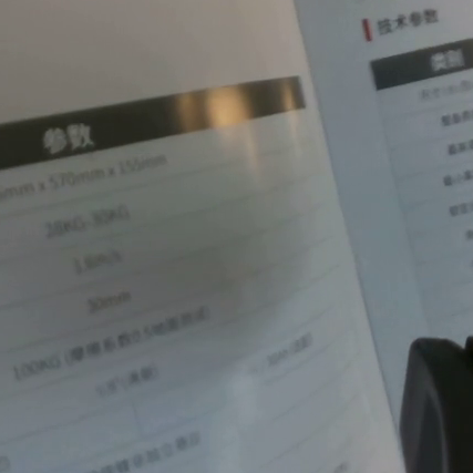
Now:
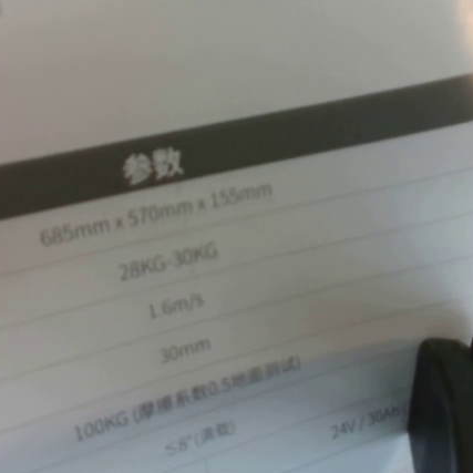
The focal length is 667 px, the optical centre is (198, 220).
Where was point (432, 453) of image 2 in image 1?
on the gripper
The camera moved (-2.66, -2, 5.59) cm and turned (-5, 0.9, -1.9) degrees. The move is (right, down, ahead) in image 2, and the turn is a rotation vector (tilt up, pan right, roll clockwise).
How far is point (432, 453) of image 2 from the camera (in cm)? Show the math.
Same point in image 1: it moves with the camera, so can't triangulate
Depth ≈ 9.9 cm
